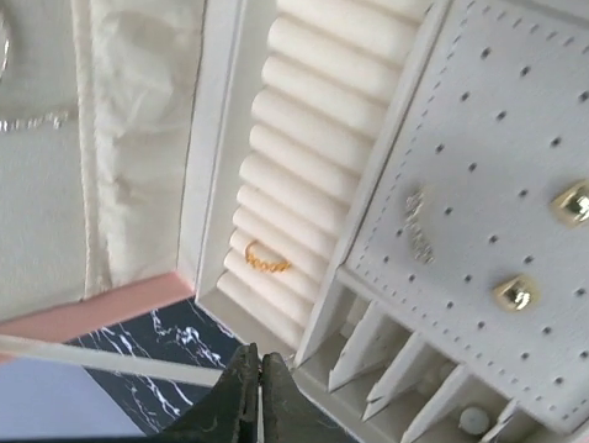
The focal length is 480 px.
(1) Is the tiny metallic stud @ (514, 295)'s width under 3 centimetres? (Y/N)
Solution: Y
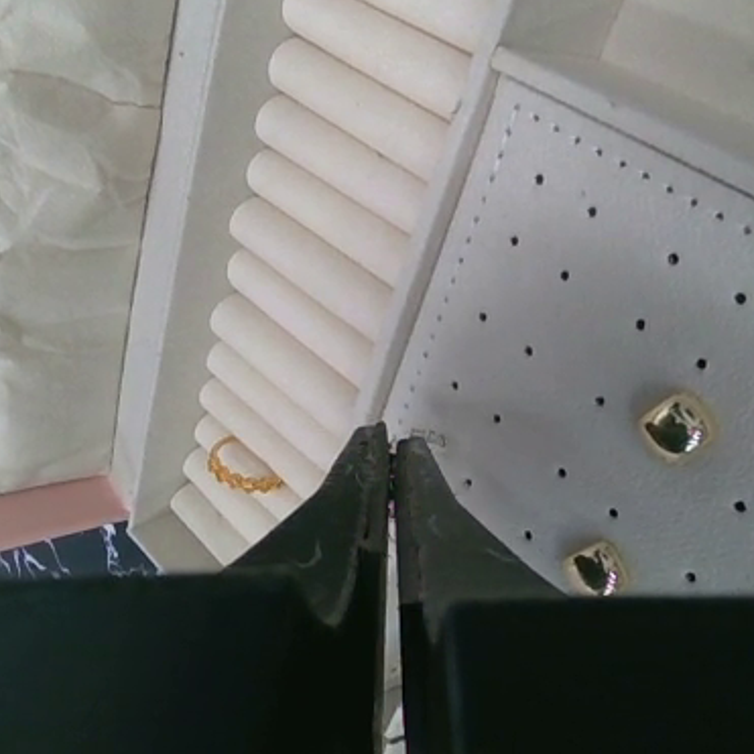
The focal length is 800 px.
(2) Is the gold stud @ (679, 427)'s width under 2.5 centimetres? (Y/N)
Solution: Y
